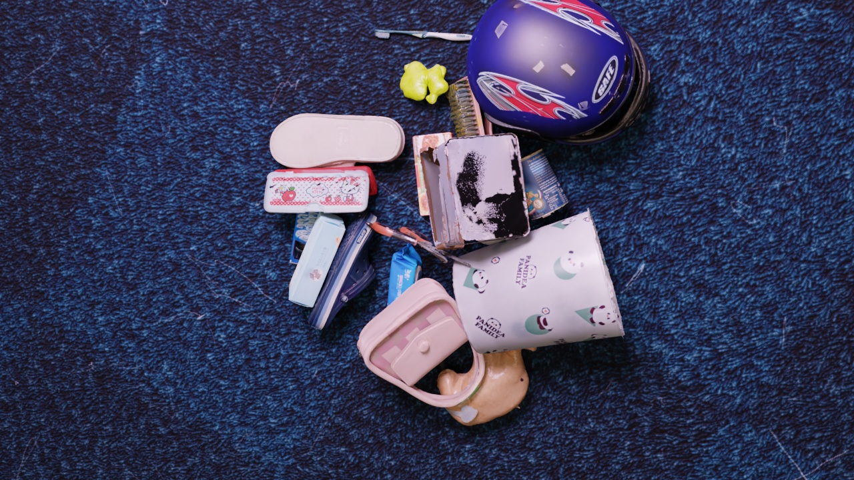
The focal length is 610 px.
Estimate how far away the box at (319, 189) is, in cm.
115.7
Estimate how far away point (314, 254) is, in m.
1.146
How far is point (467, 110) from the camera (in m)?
1.093
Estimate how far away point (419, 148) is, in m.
1.153
